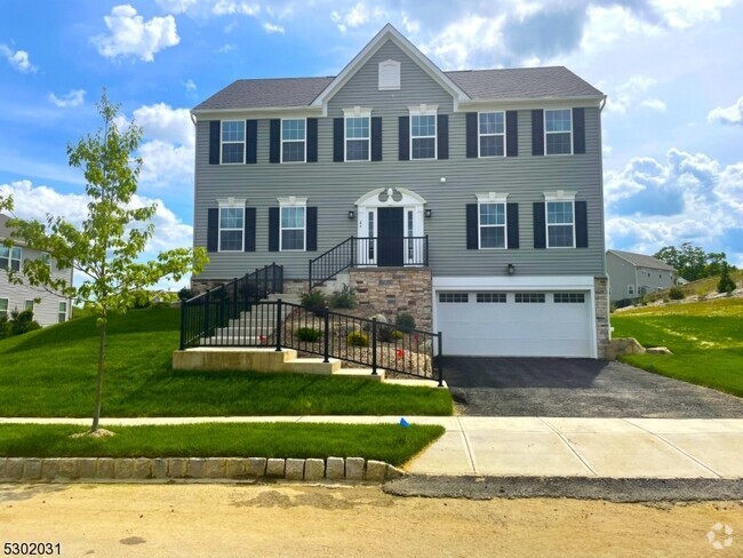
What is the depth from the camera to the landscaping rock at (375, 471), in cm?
633.2
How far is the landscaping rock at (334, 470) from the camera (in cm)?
637.1
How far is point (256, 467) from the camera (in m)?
6.445
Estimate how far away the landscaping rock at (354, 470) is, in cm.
636.3
